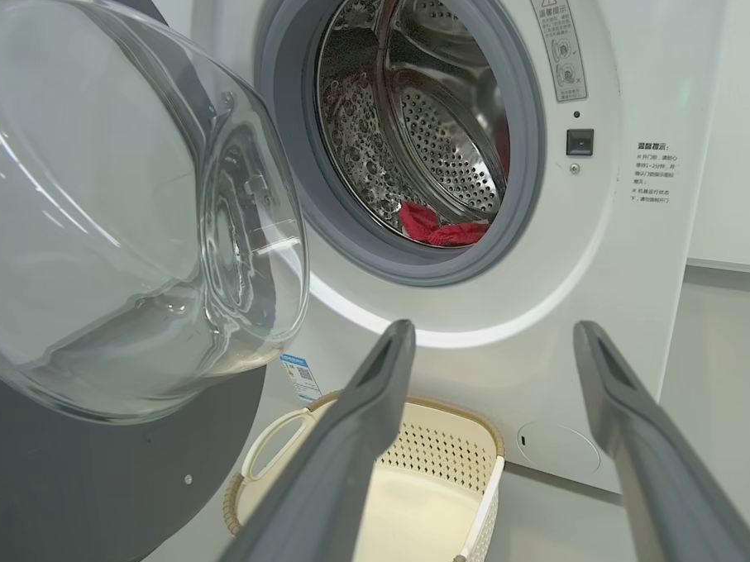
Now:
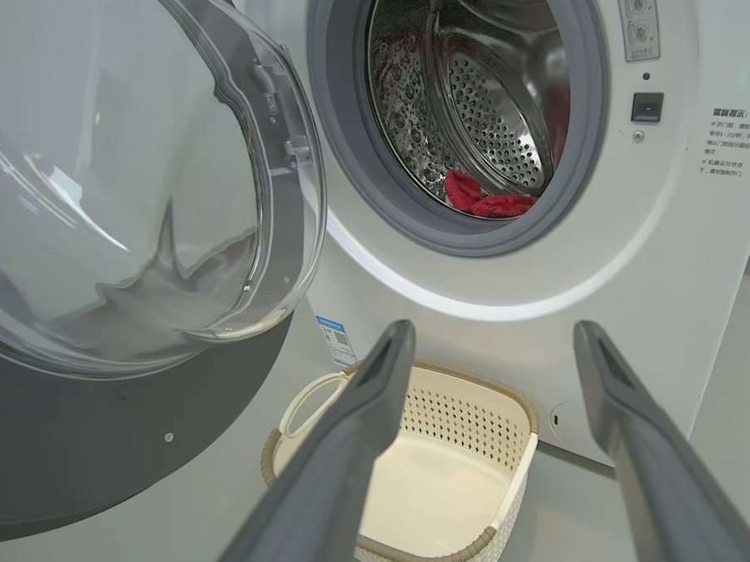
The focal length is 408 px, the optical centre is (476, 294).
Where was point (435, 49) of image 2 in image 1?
[386, 84]
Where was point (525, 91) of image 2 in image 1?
[476, 122]
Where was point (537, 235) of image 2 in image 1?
[490, 263]
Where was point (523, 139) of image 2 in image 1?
[477, 167]
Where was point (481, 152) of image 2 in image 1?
[438, 180]
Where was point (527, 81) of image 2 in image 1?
[477, 113]
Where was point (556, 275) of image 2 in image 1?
[512, 300]
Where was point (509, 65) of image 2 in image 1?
[459, 98]
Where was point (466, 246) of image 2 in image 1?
[424, 276]
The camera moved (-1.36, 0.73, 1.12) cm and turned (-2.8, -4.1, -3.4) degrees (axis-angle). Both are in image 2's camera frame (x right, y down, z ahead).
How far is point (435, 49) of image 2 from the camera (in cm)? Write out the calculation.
In image 1: (386, 84)
Lens distortion: small
Corrected for the turn = (386, 84) rotated by (2.8, 4.1, 3.4) degrees = (427, 57)
Disparity in x = 427 - 435 = -8 px, too small to triangulate
Depth by eye ≈ 67.4 cm
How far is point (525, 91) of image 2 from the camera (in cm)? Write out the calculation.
In image 1: (476, 122)
Lens distortion: small
Corrected for the turn = (476, 122) rotated by (2.8, 4.1, 3.4) degrees = (517, 99)
Disparity in x = 517 - 525 = -8 px, too small to triangulate
Depth by eye ≈ 67.9 cm
